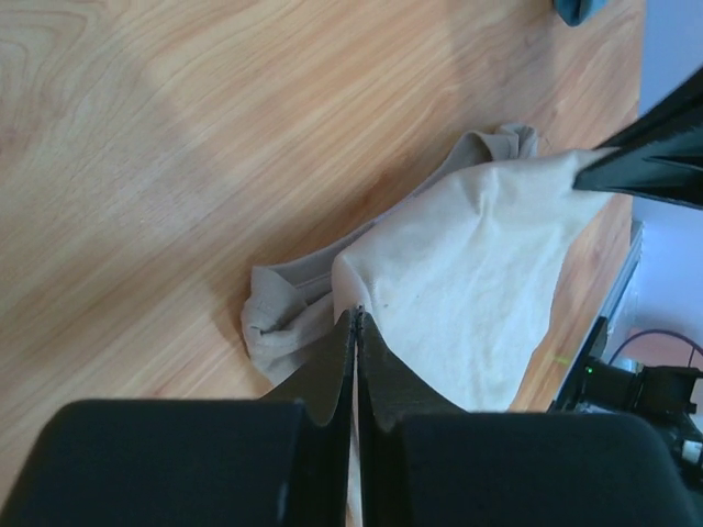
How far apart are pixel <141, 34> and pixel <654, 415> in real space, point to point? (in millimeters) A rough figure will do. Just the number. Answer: 631
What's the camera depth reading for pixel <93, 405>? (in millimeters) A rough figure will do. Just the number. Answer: 34
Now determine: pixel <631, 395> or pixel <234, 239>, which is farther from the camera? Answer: pixel <631, 395>
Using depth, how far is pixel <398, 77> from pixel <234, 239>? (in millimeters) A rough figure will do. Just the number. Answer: 119
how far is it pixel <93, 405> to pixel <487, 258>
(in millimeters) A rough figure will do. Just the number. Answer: 243
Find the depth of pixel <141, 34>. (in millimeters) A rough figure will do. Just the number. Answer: 128
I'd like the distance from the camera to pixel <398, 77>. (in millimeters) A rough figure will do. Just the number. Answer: 215
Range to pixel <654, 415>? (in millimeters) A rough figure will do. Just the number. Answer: 518
